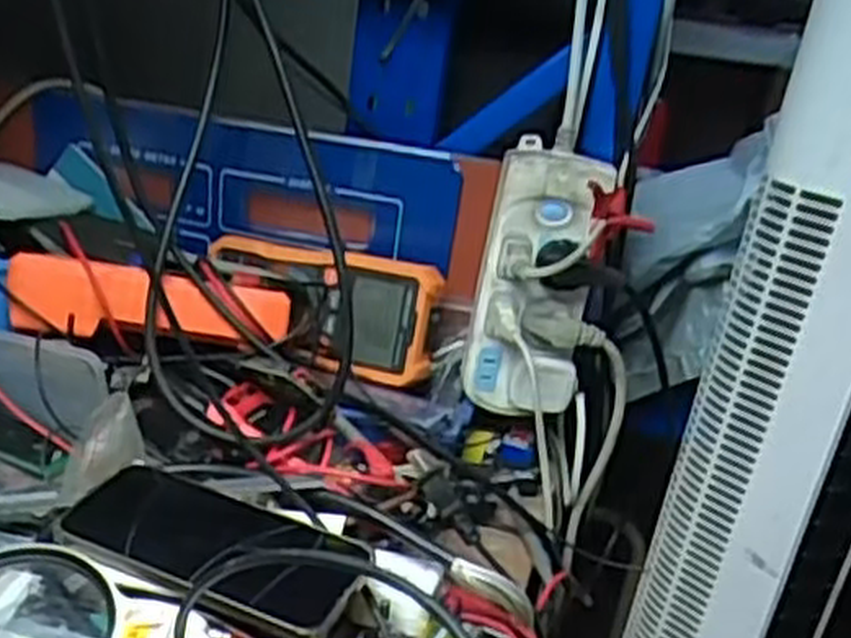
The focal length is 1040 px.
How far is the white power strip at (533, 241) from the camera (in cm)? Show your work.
Edge pixels: (564, 152), (510, 416)
Physical size ≈ 18.5 cm
Apparent size = sqrt((564 - 510)^2 + (416 - 152)^2) = 269 px
Depth = focal length * physical size / apparent size = 1040 * 18.5 / 269 = 71.5 cm
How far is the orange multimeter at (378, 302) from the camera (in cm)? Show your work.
Edge pixels: (210, 251), (442, 297)
Physical size ≈ 17.2 cm
Apparent size = sqrt((442 - 210)^2 + (297 - 251)^2) = 237 px
Depth = focal length * physical size / apparent size = 1040 * 17.2 / 237 = 75.5 cm
